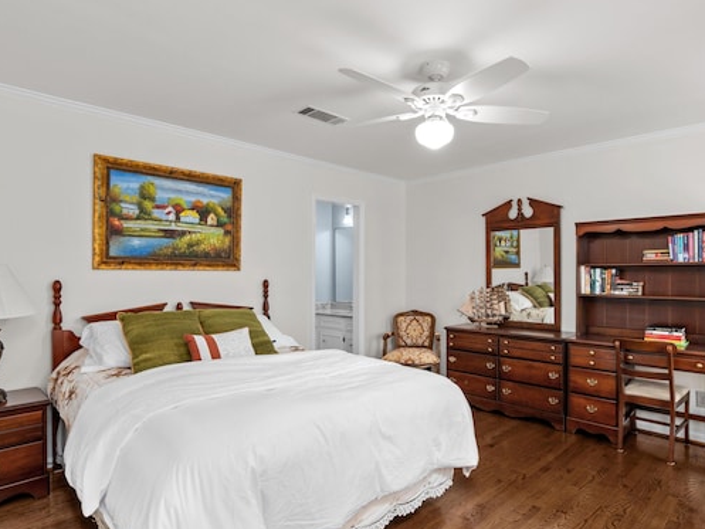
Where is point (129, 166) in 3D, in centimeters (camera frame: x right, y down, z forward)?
(-171, -75, 379)

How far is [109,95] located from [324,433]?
8.93ft

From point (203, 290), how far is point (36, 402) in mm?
1496

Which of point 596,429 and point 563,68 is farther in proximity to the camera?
point 596,429

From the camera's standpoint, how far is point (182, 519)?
1750 mm

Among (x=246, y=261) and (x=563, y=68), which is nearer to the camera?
(x=563, y=68)

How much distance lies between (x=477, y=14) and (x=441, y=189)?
3474 mm

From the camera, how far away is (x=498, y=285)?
501 centimetres

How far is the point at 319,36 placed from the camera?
8.02 ft

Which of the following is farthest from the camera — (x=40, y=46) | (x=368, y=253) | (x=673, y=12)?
(x=368, y=253)

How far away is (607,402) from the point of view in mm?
3679

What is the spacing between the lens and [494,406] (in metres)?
4.46

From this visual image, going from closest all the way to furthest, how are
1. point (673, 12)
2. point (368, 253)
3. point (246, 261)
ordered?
1. point (673, 12)
2. point (246, 261)
3. point (368, 253)

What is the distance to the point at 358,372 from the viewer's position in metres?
2.97

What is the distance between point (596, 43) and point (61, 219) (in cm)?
360

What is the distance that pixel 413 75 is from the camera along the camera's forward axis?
284 centimetres

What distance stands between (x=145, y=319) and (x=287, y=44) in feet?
6.76

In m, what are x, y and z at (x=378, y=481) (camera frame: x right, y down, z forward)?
(0.13, 1.08, 2.34)

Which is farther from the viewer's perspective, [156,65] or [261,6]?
[156,65]

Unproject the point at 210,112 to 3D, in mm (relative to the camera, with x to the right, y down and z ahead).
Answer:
(-1054, -1134, 3638)

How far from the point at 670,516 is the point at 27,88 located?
15.6 ft

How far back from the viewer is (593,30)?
2.28 meters

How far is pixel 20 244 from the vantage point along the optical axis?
3.33 m
